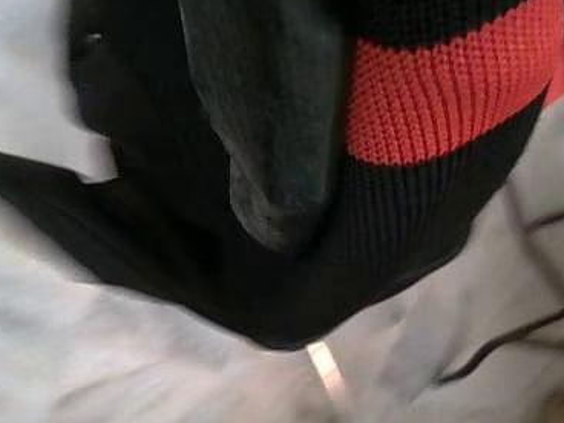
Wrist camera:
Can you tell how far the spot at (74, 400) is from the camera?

35.3 inches.

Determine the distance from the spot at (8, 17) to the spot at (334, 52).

29.1 inches.

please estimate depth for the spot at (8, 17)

27.9 inches.

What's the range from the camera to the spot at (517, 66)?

2.6 inches.

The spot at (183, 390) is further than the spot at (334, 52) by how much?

35.6 inches.

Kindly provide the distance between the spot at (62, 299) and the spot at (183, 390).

10.0 inches.

